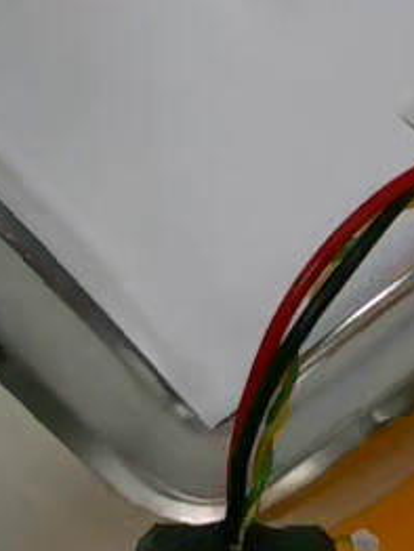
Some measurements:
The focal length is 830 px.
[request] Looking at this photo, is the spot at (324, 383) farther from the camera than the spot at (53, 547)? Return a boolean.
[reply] False
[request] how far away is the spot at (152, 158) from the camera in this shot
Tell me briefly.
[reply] Roughly 0.233m.
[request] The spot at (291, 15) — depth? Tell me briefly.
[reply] Looks like 0.208m.
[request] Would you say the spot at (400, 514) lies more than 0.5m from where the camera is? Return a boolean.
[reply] False
